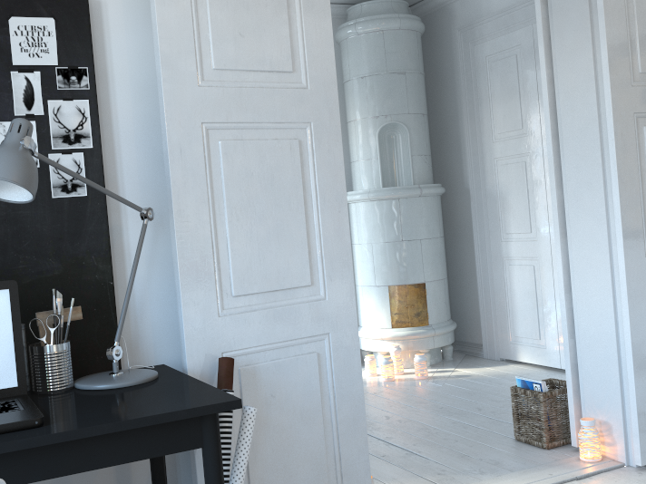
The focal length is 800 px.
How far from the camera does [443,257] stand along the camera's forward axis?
607cm

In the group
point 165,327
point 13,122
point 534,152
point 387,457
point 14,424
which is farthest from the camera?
point 534,152

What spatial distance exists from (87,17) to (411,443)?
2.61 metres

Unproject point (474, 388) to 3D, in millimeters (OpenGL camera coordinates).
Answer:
(965, -931, -5177)

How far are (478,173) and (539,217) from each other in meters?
0.69

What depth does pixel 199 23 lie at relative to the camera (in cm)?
248

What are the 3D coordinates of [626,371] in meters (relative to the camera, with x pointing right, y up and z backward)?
(1.28, -0.54, -3.46)

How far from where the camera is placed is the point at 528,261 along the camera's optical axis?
5650mm

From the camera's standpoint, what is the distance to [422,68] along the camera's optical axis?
239 inches

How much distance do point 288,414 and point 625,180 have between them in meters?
1.76

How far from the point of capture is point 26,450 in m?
1.69

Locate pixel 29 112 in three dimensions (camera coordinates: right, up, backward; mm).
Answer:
(-866, 382, -2335)

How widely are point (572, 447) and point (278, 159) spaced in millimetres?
2138

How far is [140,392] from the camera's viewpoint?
2026 millimetres

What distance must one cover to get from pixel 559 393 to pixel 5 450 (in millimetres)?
2834

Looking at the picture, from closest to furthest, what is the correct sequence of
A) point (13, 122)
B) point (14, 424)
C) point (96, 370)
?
point (14, 424)
point (13, 122)
point (96, 370)

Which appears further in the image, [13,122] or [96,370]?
[96,370]

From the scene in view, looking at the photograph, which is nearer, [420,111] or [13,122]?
[13,122]

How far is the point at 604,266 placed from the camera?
3489 millimetres

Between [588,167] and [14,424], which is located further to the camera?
[588,167]

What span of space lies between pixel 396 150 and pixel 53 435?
15.2ft

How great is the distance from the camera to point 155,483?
7.68 feet

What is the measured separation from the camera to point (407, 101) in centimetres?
593
